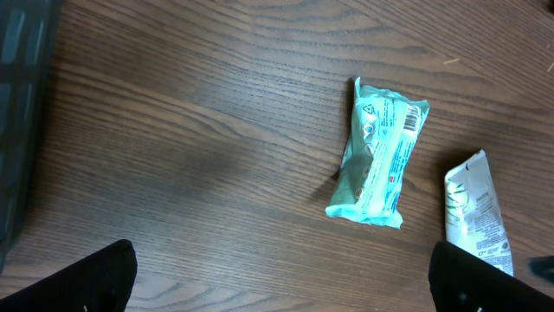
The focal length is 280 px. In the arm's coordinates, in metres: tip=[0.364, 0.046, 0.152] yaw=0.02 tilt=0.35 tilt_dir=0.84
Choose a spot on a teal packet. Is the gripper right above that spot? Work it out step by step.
Teal packet: pixel (389, 117)
Spot straight below the gripper: (233, 159)
Gap right in the picture: about 0.131 m
Gap up in the picture: about 0.037 m
Picture right, in the arm's axes = (cos(yaw), sin(yaw)) = (cos(0.02), sin(0.02)) = (1.000, 0.020)
Picture up, in the arm's axes = (-sin(yaw), cos(yaw)) = (-0.020, 1.000)
Move = gap right * picture right + gap up * picture up = 0.131 * (1.000, 0.020) + 0.037 * (-0.020, 1.000) = (0.130, 0.040) m
New position = tip + move = (0.364, 0.046) + (0.130, 0.040) = (0.494, 0.086) m
Length of the move = sqrt(0.130^2 + 0.040^2) = 0.136 m
Lined up (within 0.02 m)? 0.136 >= 0.02, so no
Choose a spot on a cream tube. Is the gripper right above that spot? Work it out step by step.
Cream tube: pixel (476, 232)
Spot straight below the gripper: (233, 159)
Gap right in the picture: about 0.243 m
Gap up in the picture: about -0.081 m
Picture right, in the arm's axes = (cos(yaw), sin(yaw)) = (cos(0.02), sin(0.02)) = (1.000, 0.020)
Picture up, in the arm's axes = (-sin(yaw), cos(yaw)) = (-0.020, 1.000)
Move = gap right * picture right + gap up * picture up = 0.243 * (1.000, 0.020) + (-0.081) * (-0.020, 1.000) = (0.245, -0.076) m
New position = tip + move = (0.364, 0.046) + (0.245, -0.076) = (0.609, -0.030) m
Length of the move = sqrt(0.245^2 + (-0.076)^2) = 0.257 m
Lined up (within 0.02 m)? 0.257 >= 0.02, so no
